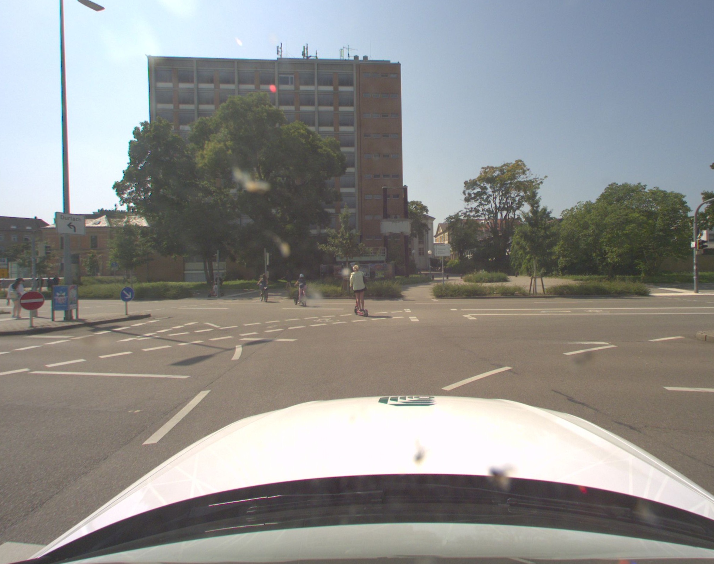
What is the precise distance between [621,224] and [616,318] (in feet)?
54.0

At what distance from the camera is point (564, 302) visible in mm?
15819

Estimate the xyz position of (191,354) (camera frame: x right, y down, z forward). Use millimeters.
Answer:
(-3243, 1409, 7443)

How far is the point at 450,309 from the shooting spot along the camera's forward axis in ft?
47.2

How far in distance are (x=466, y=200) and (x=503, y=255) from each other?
34.0ft

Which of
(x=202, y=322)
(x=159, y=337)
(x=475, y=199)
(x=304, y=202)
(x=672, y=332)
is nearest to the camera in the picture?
(x=672, y=332)

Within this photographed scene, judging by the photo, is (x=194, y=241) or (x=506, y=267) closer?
(x=194, y=241)

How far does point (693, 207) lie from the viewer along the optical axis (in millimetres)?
20477

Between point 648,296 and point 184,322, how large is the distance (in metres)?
22.5

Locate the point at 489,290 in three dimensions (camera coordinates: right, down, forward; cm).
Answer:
(862, 55, 2107)

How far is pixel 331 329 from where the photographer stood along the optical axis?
9.79 meters

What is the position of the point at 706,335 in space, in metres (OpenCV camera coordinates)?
(7.41, 1.13, 6.37)

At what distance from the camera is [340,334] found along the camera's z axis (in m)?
9.10

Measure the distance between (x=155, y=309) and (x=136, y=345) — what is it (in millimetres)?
11950

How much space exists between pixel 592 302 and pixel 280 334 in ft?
47.3

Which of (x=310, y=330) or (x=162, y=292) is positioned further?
(x=162, y=292)

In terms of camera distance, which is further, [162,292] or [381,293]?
[162,292]

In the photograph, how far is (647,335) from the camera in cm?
707

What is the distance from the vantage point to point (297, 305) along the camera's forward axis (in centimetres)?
1929

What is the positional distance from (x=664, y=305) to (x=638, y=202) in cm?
1348

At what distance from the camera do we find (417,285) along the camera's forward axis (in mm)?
29958

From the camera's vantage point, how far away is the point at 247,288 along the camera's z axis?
33359 mm

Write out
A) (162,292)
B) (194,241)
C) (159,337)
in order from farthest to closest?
1. (194,241)
2. (162,292)
3. (159,337)
